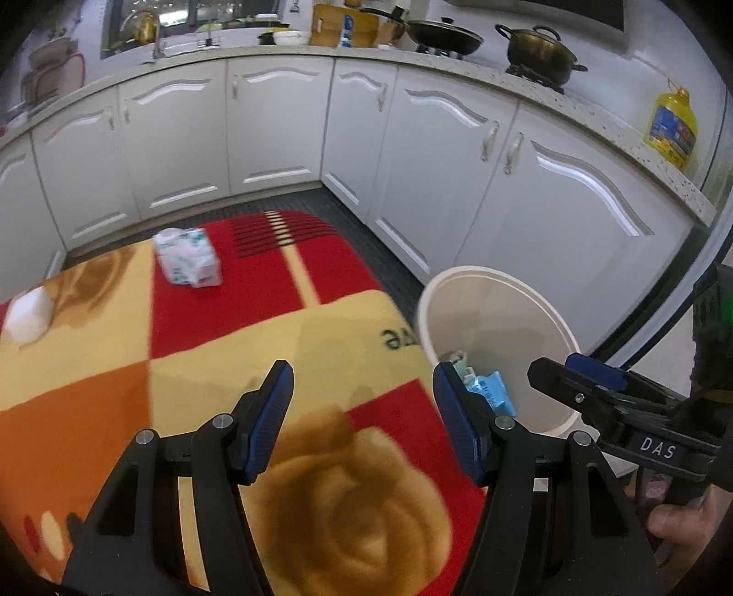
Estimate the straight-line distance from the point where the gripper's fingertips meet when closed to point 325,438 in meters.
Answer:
0.05

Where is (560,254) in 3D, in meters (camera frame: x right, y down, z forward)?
(0.422, -0.097, 0.488)

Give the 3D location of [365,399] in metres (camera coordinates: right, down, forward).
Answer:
(0.002, 0.061, 0.168)

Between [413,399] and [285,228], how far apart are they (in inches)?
7.91

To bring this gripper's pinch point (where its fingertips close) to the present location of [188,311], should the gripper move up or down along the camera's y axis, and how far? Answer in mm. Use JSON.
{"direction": "up", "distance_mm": 27}

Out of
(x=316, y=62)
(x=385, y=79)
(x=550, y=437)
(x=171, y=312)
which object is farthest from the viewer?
(x=316, y=62)

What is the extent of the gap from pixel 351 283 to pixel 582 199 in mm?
507

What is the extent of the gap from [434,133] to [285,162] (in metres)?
0.79

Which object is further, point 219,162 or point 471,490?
point 219,162

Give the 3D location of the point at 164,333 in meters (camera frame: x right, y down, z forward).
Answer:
(-0.146, 0.025, 0.170)

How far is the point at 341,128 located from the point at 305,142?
0.21 m

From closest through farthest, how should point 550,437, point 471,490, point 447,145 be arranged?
point 550,437 < point 471,490 < point 447,145

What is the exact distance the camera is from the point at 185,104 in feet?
2.40

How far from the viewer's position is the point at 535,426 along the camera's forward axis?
32.4cm

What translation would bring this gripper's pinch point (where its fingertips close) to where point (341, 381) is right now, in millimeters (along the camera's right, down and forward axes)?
(-13, 16, 43)

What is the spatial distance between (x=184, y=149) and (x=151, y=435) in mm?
1242

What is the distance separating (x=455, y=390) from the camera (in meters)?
0.09

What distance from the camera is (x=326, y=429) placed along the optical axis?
0.15 m

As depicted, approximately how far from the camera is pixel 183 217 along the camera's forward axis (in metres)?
1.09

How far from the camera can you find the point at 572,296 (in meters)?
0.49

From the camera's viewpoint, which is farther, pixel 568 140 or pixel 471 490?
pixel 568 140

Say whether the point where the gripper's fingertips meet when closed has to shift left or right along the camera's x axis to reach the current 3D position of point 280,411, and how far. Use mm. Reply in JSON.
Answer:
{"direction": "left", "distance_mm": 30}

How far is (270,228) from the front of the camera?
26.8cm

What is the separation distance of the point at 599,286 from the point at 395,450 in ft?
1.80

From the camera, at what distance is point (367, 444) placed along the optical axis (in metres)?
0.15

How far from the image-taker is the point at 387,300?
0.23 metres

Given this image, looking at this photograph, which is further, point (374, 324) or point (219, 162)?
point (219, 162)
